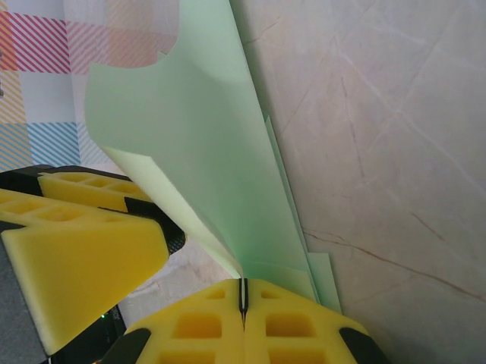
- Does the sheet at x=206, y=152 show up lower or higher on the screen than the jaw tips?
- Higher
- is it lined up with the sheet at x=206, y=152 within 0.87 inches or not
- No
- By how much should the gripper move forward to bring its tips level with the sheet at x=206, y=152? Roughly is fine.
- 1 inch
